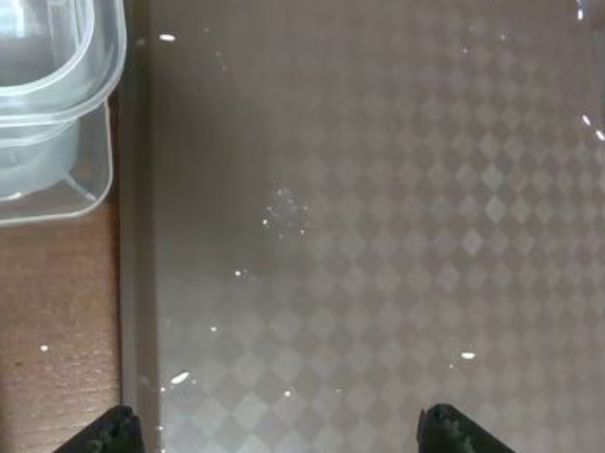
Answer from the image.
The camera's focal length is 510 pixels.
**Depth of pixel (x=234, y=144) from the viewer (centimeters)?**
about 23.2 cm

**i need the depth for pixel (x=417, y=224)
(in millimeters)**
about 263 mm

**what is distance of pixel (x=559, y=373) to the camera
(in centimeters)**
about 28.4 cm

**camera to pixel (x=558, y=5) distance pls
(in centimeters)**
about 32.9 cm

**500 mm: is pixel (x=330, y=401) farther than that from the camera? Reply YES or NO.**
NO

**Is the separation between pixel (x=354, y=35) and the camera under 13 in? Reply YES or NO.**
YES

